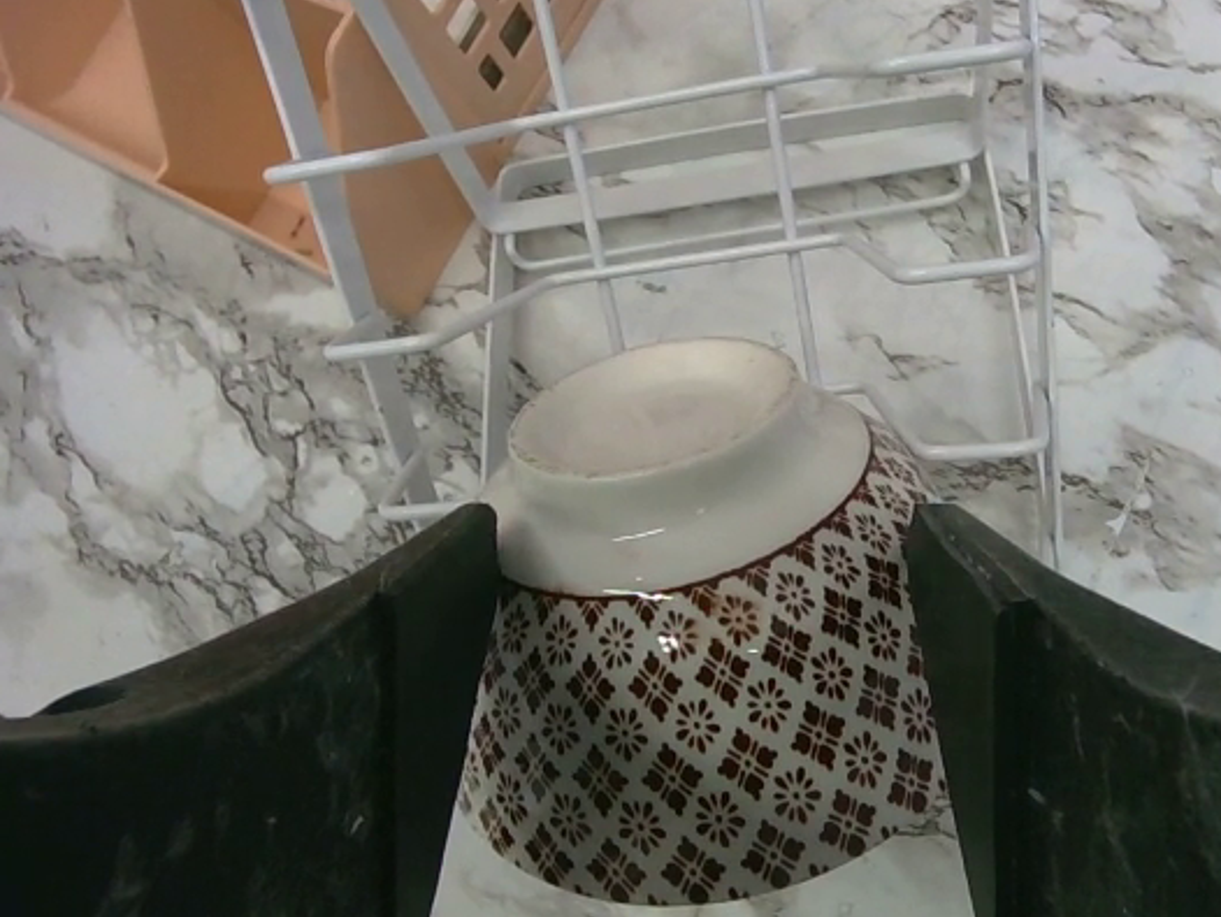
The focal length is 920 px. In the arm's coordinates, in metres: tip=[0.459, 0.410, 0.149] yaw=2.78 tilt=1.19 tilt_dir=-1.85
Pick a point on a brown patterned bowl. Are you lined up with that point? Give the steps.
Brown patterned bowl: at (702, 725)
Going straight down, the gripper lands at: (703, 518)
Offset right in the picture ≈ 0.000 m
Offset up in the picture ≈ -0.032 m
Picture right, in the arm's axes = (cos(yaw), sin(yaw)) = (cos(2.78), sin(2.78)) = (-0.935, 0.354)
Picture up, in the arm's axes = (-sin(yaw), cos(yaw)) = (-0.354, -0.935)
Move = offset right × picture right + offset up × picture up = 0.000 × (-0.935, 0.354) + (-0.032) × (-0.354, -0.935) = (0.011, 0.030) m
Target = tip + move = (0.459, 0.410) + (0.011, 0.030) = (0.470, 0.440) m
Distance to move = √(0.011² + 0.030²) = 0.032 m
Lined up (within 0.02 m)? 0.032 ≥ 0.02, so no
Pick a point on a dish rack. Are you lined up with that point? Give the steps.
Dish rack: at (913, 133)
Going straight down, the gripper lands at: (703, 518)
Offset right in the picture ≈ 0.040 m
Offset up in the picture ≈ 0.142 m
Picture right, in the arm's axes = (cos(yaw), sin(yaw)) = (cos(2.78), sin(2.78)) = (-0.935, 0.354)
Picture up, in the arm's axes = (-sin(yaw), cos(yaw)) = (-0.354, -0.935)
Move = offset right × picture right + offset up × picture up = 0.040 × (-0.935, 0.354) + 0.142 × (-0.354, -0.935) = (-0.088, -0.119) m
Target = tip + move = (0.459, 0.410) + (-0.088, -0.119) = (0.371, 0.291) m
Distance to move = √((-0.088)² + (-0.119)²) = 0.148 m
Lined up (within 0.02 m)? 0.148 ≥ 0.02, so no
